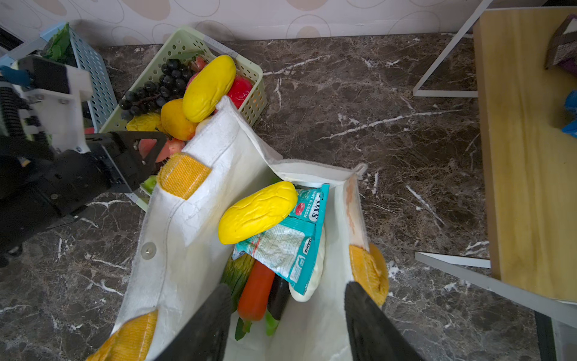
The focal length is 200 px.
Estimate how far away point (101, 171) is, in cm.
25.2
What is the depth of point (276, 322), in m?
0.32
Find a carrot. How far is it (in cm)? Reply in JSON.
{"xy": [253, 301], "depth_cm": 29.4}
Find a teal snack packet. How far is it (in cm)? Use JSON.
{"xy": [285, 247], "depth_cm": 26.8}
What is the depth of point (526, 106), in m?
0.21
